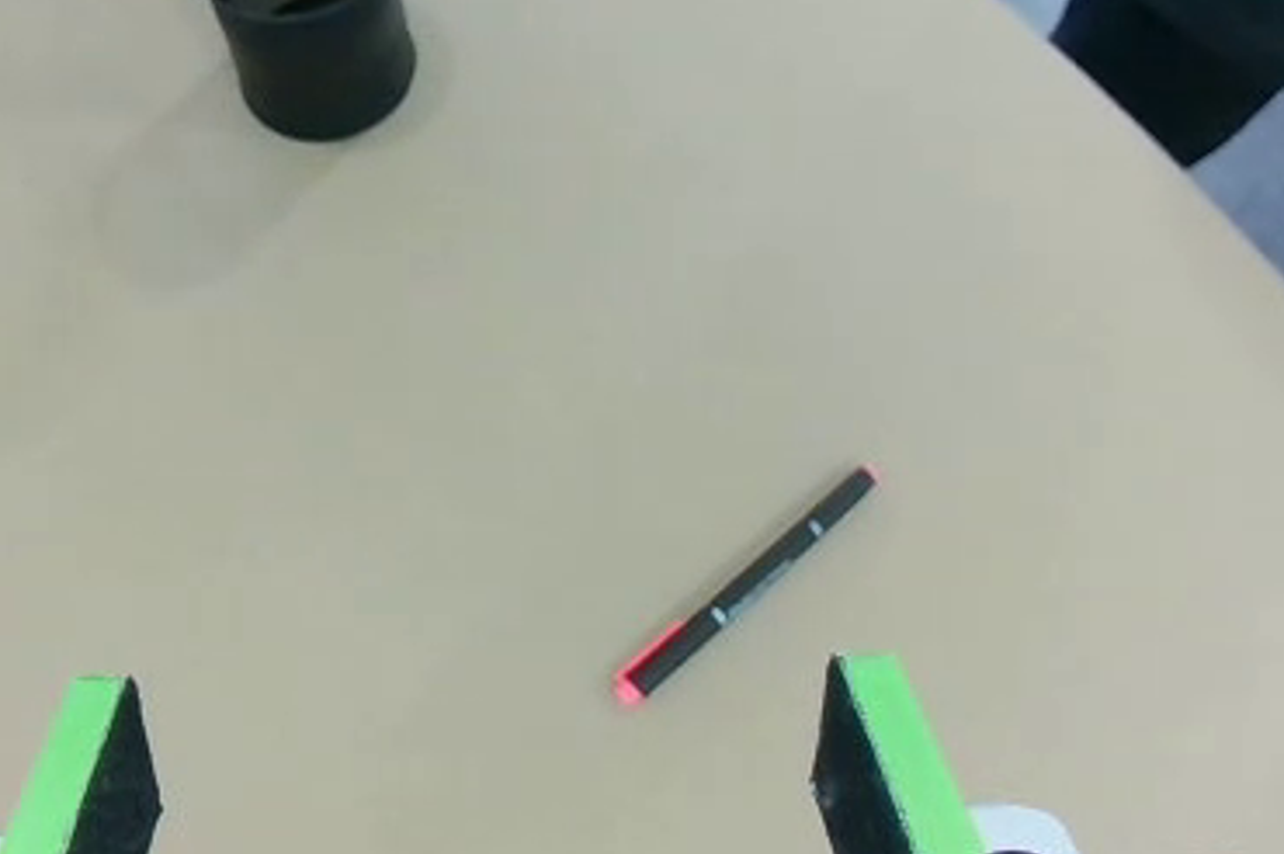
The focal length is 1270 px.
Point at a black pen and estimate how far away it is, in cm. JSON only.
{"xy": [744, 588], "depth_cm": 47.1}
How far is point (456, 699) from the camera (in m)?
0.473
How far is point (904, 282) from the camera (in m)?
0.521
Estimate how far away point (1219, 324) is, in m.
0.505
